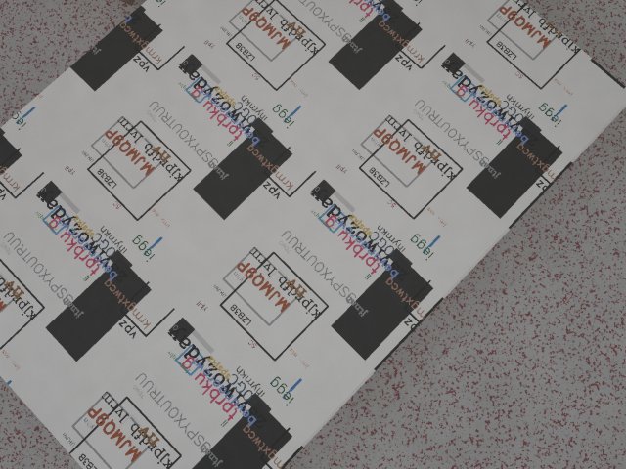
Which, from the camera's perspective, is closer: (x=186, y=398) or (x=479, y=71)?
(x=186, y=398)

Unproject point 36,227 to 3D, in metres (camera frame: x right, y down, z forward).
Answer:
(-0.096, -0.003, 0.208)

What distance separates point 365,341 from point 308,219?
4.6cm

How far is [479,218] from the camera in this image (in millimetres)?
209

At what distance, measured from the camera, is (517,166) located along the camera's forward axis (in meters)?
0.212

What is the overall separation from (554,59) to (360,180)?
0.281 ft

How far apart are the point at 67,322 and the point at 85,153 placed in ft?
0.196

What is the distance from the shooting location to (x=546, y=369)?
0.214 metres

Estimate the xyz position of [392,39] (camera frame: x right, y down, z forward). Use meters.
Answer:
(0.030, -0.072, 0.221)

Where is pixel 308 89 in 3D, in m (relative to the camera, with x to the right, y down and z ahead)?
(-0.002, -0.053, 0.218)

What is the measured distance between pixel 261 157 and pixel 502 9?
10.7cm

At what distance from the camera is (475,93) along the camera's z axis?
0.713 ft

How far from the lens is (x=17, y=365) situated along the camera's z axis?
0.199 metres

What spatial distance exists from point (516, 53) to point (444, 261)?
83 millimetres

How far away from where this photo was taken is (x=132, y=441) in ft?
0.639

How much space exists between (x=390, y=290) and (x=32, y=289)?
12.3 centimetres

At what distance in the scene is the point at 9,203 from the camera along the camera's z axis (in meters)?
0.210

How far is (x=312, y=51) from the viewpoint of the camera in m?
0.220

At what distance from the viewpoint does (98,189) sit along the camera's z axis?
0.691 ft
